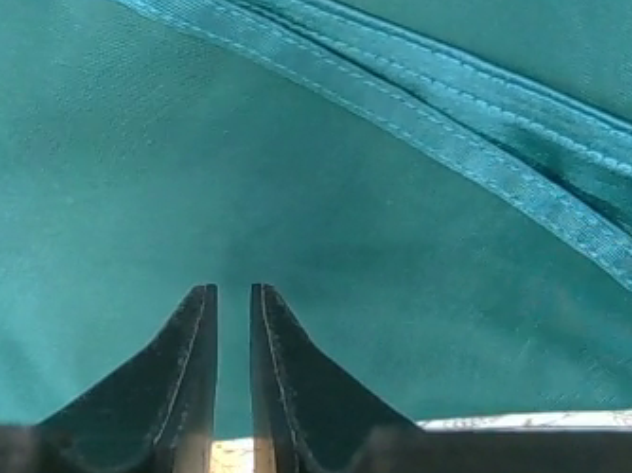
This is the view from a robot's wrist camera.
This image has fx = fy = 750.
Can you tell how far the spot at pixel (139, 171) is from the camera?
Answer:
15.7 centimetres
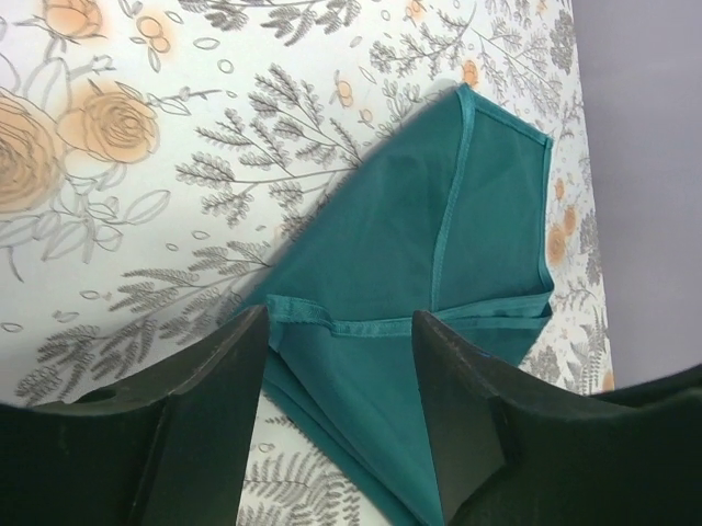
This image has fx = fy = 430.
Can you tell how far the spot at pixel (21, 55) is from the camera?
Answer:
14.0 centimetres
